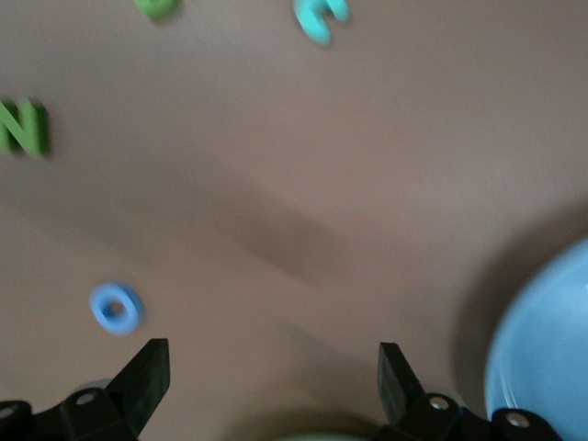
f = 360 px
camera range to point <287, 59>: 19.5 cm
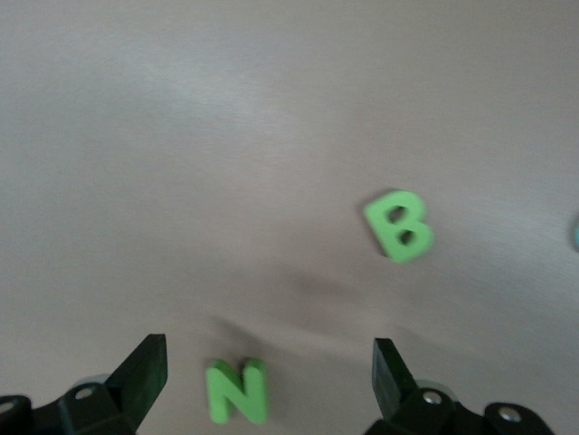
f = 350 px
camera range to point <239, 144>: 17.5 cm
